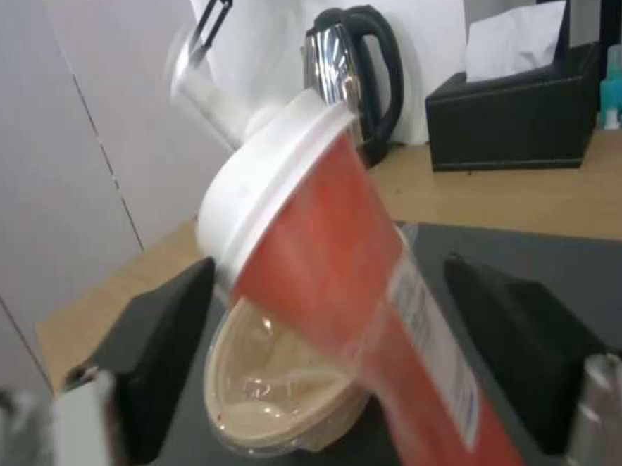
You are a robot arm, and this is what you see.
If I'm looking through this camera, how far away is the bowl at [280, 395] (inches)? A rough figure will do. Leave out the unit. 9
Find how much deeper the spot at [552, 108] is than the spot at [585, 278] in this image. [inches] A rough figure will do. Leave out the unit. 6
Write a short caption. A gripper's view of a tilted red bottle with a white top above a clear bowl on a table.
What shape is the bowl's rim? Round
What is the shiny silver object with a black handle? It is a kettle.
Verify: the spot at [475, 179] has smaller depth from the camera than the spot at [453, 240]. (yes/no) No.
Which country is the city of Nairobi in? Kenya
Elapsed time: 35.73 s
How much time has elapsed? 35.73 s
